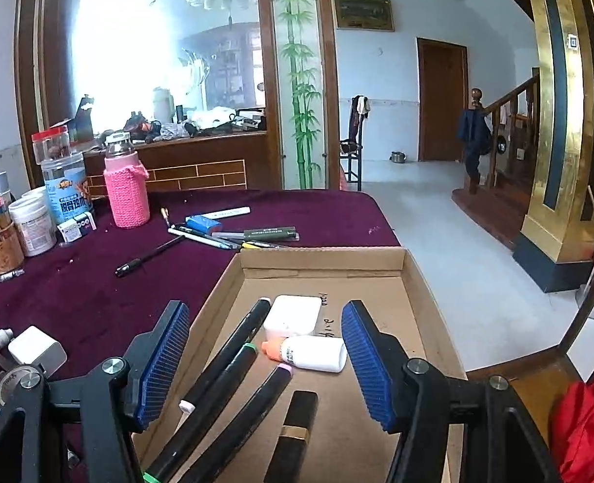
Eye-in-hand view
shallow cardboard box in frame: yes
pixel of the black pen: (133, 264)
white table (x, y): not in view
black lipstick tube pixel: (294, 432)
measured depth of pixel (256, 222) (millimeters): 535
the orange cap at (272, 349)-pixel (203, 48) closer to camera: orange cap at (272, 349)
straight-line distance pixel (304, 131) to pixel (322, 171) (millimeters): 211
